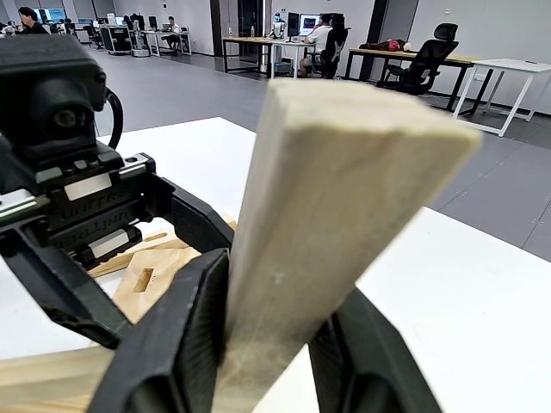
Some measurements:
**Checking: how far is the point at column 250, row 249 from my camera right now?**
Roughly 5.5 cm from the viewpoint.

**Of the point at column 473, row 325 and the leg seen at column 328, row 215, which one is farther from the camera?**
Probably the point at column 473, row 325.

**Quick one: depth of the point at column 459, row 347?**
Its depth is about 23.2 cm.

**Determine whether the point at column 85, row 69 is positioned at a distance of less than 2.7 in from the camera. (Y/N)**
N

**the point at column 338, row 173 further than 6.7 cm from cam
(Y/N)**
N

